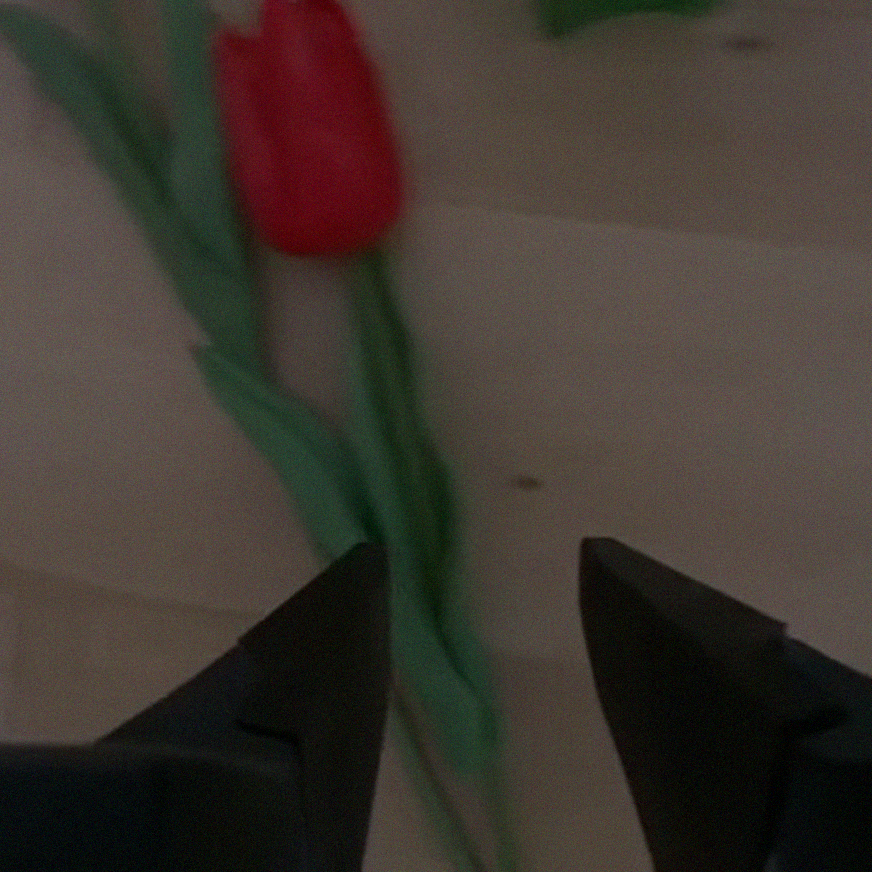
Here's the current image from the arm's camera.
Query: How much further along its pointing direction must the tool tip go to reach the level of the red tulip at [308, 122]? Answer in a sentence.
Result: Along where the gripper points, the separation between its tips and the red tulip at [308, 122] is 4.9cm.
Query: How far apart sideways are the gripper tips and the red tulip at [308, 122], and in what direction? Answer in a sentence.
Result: The left/right displacement of the red tulip at [308, 122] relative to the tool tip is 2.7cm to the left.
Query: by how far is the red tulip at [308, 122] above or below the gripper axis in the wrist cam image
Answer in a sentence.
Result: The gripper-frame vertical offset from the gripper line to the red tulip at [308, 122] comes out to 6.1cm up.
